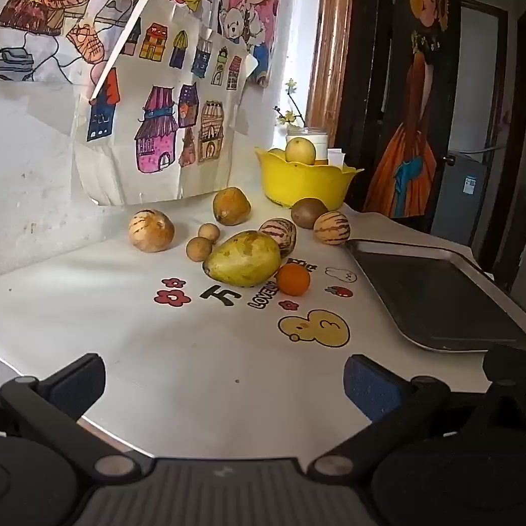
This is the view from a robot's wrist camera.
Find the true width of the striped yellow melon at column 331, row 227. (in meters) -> 0.052 meters.
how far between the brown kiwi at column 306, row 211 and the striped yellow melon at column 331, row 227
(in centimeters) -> 7.8 centimeters.
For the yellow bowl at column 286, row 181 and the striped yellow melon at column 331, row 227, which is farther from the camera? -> The yellow bowl.
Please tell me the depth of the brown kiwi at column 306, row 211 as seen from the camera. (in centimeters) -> 57.6 centimeters.
